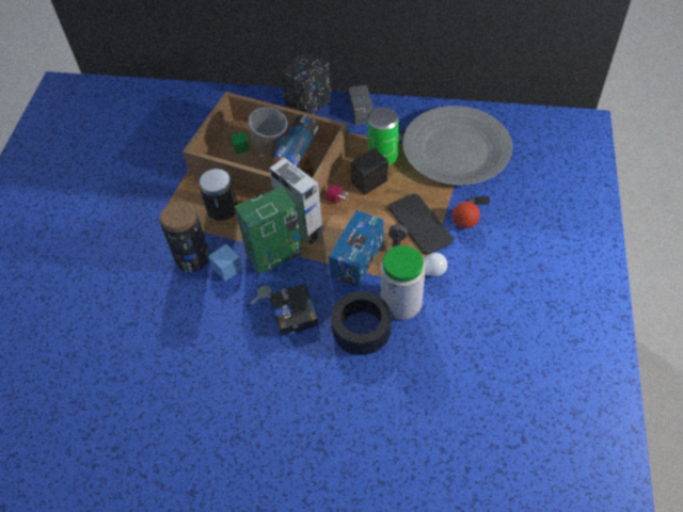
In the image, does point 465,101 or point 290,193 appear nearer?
point 290,193

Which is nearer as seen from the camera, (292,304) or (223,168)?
(292,304)

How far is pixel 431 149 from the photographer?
1.671 metres

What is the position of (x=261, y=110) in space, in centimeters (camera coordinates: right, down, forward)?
(-17.2, -31.6, 161.5)

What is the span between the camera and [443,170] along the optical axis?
163.4 cm

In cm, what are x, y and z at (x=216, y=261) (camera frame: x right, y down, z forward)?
(-24.6, 1.2, 146.5)

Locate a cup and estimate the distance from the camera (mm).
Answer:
[267,126], 1653 mm

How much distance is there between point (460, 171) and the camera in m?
1.630

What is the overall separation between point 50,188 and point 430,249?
84.3cm

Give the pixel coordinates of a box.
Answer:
[294, 309]

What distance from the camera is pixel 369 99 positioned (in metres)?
1.727

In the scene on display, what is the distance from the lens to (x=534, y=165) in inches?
64.44

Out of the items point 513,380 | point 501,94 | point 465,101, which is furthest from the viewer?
point 501,94

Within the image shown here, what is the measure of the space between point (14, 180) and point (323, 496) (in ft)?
3.275

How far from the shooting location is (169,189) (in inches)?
64.52

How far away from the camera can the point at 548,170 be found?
1.628 m

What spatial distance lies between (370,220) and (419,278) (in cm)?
20.3

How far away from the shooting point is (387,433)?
128.7 cm

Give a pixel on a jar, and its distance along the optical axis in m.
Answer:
(218, 194), 1.510 m

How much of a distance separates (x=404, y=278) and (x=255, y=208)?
1.032 feet
